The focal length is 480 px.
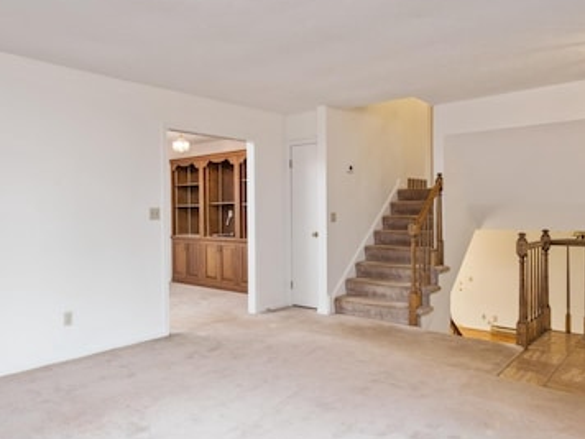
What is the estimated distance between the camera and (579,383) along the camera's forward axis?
348cm

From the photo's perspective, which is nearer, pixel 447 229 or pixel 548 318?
pixel 548 318

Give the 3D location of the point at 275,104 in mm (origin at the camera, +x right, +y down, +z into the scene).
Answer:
(-207, -1287, 5319)

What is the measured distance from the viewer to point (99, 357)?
12.8ft

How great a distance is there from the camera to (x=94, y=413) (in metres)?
2.83

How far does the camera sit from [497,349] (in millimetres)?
4276

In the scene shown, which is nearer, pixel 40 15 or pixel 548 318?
pixel 40 15

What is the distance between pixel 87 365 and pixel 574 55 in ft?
14.7

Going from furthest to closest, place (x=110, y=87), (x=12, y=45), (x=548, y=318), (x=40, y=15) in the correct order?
(x=548, y=318) > (x=110, y=87) > (x=12, y=45) > (x=40, y=15)

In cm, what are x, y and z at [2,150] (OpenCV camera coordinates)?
(-217, -52, 342)

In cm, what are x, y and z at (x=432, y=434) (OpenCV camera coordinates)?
(76, 118, 265)

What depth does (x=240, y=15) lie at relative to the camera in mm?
2790

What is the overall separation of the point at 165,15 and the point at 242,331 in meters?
3.12

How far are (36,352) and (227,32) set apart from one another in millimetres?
2844

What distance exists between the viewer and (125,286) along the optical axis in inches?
168

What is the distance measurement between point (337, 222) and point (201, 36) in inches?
124

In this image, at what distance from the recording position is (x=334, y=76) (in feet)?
13.8

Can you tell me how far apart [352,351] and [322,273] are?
60.2 inches

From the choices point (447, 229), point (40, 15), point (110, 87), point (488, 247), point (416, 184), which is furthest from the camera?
point (488, 247)

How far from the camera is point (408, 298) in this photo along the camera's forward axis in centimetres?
542

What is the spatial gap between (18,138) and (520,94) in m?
4.62

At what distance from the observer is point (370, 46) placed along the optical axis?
343cm

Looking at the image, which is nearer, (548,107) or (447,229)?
(548,107)
